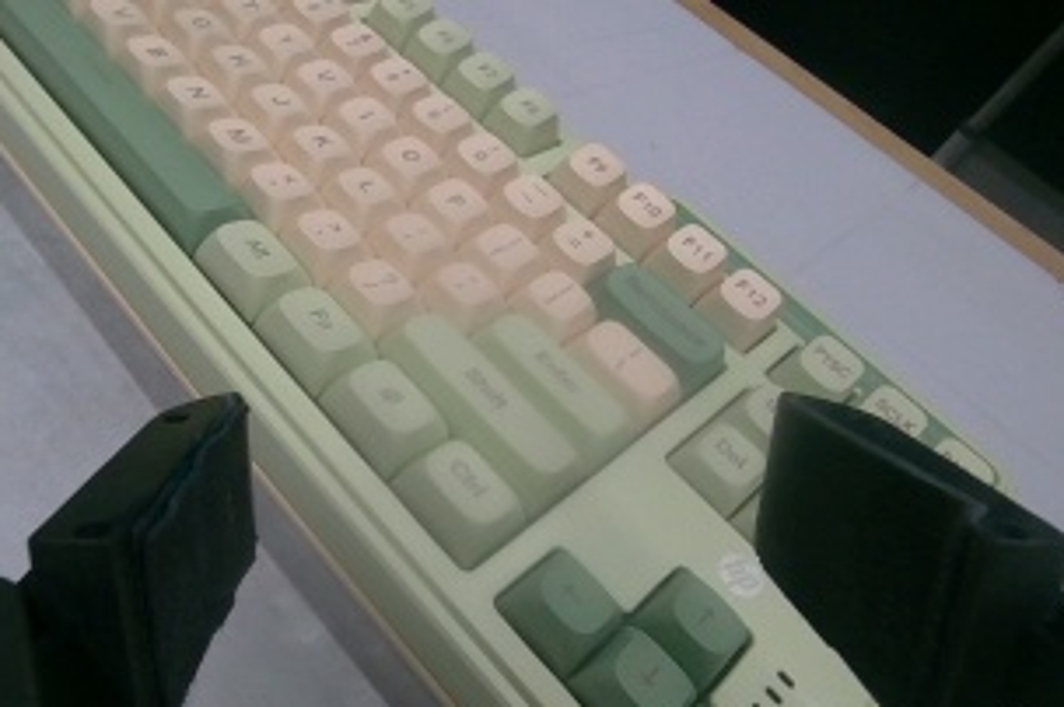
[request] Of the Ctrl key at [460, 498] and the keyboard, which is a longer way from the camera?
[1] the keyboard [2] the Ctrl key
[reply] [1] the keyboard
[request] How broad is the Ctrl key at [460, 498]?
[1] 4 centimeters [2] 2 centimeters
[reply] [2] 2 centimeters
